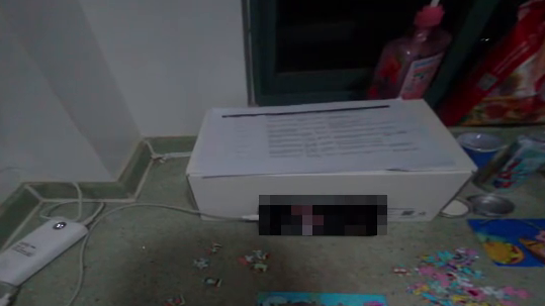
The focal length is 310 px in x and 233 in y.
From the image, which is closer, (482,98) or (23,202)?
(23,202)

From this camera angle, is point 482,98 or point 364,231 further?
point 482,98

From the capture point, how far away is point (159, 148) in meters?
0.655

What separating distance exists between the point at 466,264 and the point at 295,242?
0.710 ft

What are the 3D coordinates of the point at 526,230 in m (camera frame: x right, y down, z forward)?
(0.346, 0.143, 0.458)

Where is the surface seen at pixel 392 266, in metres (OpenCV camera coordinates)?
(0.159, 0.191, 0.395)

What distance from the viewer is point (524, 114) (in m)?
0.587

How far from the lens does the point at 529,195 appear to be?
53.0 centimetres

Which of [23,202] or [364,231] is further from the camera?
[23,202]

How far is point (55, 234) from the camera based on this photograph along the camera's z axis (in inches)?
16.38

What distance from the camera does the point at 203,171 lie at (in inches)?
16.25

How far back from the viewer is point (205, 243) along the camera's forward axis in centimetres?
42.8

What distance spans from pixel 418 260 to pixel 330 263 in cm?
11.3

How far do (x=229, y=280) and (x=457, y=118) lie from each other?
1.794 ft

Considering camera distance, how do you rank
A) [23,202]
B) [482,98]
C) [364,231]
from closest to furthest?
[364,231], [23,202], [482,98]

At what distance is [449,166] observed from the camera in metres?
0.410

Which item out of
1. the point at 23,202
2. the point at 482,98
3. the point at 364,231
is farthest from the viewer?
the point at 482,98

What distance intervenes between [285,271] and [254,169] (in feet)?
0.599

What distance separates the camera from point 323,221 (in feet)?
1.422

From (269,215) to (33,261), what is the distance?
35.5 cm

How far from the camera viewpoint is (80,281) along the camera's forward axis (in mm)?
360

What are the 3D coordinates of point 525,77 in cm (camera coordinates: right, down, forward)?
(36.1, -12.9, 57.7)

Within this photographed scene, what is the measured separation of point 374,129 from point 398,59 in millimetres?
173
